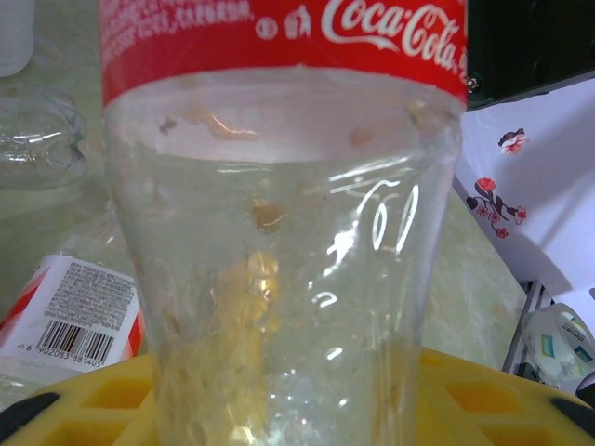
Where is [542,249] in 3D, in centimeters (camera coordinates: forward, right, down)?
(63.1, 42.7, 4.7)

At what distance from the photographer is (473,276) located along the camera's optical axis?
522 millimetres

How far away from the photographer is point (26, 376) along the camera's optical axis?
15.0 centimetres

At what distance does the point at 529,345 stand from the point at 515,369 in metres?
0.064

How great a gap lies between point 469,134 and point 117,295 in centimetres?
63.2

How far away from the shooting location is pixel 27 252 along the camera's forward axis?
0.219 m

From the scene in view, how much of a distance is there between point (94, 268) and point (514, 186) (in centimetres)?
65.3

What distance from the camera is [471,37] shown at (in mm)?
114

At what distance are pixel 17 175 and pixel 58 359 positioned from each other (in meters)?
0.128

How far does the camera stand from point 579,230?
588 millimetres

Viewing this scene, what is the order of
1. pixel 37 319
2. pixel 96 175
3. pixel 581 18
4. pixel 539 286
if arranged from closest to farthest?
pixel 581 18
pixel 37 319
pixel 96 175
pixel 539 286

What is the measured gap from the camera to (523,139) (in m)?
0.590

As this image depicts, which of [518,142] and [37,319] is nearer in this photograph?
[37,319]

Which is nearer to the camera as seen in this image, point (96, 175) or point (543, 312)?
point (96, 175)

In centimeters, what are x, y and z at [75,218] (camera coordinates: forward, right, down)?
(24.3, -14.9, -0.3)

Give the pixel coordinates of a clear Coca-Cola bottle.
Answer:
[280, 233]

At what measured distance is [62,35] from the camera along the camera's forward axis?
299 millimetres

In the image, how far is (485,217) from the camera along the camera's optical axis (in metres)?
0.670
